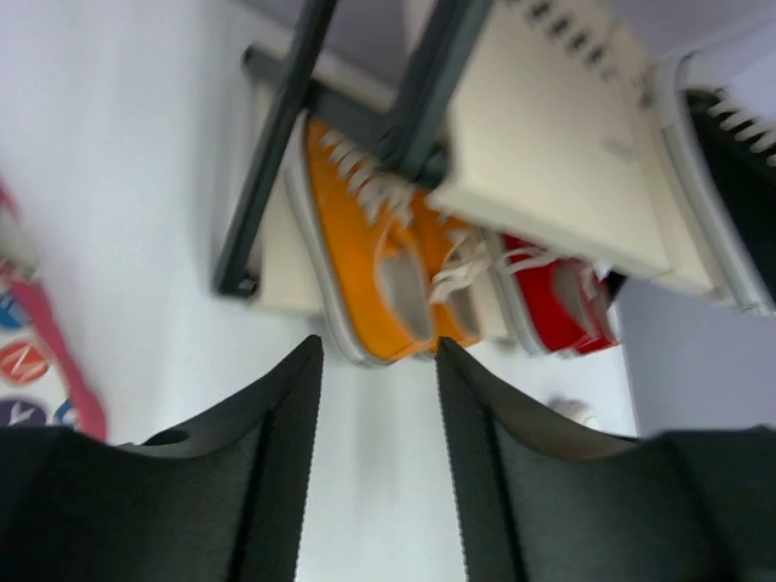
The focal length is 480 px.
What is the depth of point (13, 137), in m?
0.304
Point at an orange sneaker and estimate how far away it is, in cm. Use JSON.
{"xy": [352, 209], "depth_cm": 37.4}
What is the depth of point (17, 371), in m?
0.245
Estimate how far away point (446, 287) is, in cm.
38.9
